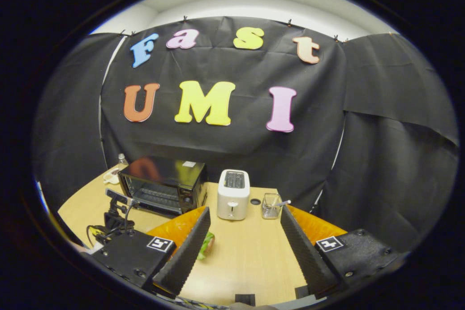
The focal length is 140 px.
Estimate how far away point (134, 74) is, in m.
0.646
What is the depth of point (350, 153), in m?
0.659
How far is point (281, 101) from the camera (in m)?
0.744
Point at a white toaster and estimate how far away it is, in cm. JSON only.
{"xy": [234, 179], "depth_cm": 58.1}
